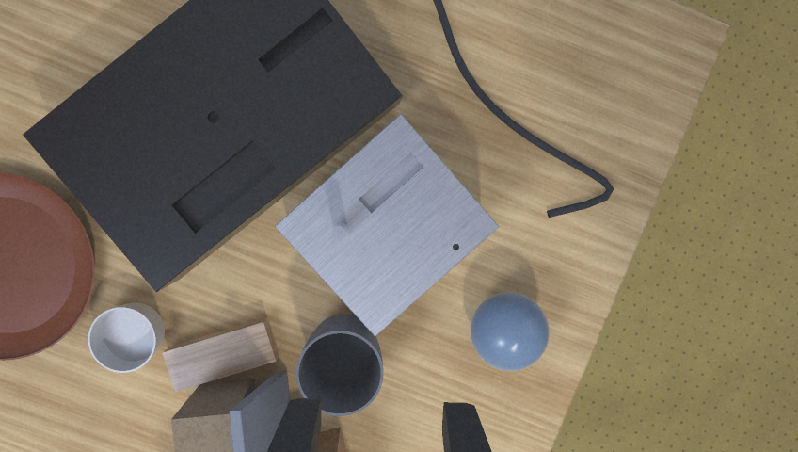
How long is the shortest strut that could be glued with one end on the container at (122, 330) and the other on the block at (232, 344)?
0.5 cm
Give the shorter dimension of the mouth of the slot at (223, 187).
2.4 cm
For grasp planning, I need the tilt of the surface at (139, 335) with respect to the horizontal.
0°
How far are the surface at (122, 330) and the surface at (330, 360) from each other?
15.5 cm
